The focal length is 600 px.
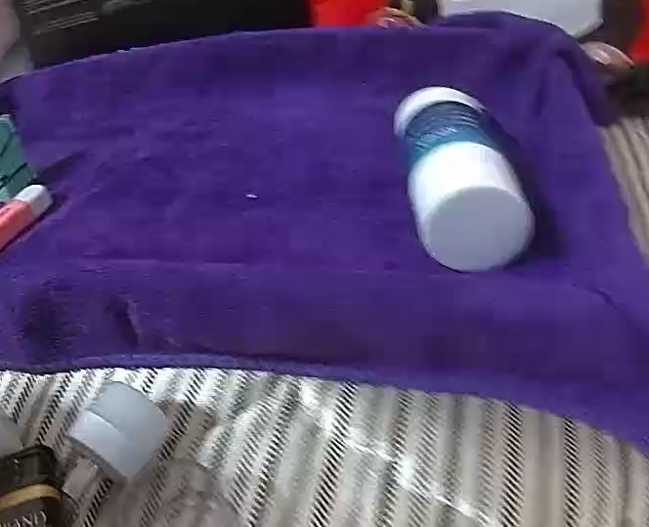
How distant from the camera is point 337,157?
0.868ft

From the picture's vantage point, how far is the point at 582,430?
0.151m

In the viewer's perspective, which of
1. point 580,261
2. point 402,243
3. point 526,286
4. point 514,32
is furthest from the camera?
point 514,32

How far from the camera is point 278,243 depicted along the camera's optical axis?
22.1 centimetres

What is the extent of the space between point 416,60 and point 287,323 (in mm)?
198

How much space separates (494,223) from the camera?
0.613 feet

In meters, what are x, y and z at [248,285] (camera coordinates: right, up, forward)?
(-0.020, -0.005, 0.158)

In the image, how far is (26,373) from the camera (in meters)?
0.192

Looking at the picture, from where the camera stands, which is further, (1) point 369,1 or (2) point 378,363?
(1) point 369,1

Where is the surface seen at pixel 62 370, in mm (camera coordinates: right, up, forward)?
(-89, -33, 189)

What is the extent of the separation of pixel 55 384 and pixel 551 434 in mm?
159

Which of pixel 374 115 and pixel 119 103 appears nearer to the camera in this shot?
pixel 374 115

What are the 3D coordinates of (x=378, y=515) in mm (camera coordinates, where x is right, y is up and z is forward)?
(14, -62, 140)

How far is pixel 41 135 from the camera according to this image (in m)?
0.336

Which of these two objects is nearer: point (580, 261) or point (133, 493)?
point (133, 493)

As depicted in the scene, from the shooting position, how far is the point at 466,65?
295mm

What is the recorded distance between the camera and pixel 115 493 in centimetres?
15.3

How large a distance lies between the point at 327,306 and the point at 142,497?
73 millimetres

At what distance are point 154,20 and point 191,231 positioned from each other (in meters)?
0.211

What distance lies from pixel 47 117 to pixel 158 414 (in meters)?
0.262

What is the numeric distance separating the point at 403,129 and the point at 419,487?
14.0cm

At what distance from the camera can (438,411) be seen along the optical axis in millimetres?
162

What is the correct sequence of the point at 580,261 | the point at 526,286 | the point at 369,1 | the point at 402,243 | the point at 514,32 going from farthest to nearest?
1. the point at 369,1
2. the point at 514,32
3. the point at 402,243
4. the point at 580,261
5. the point at 526,286
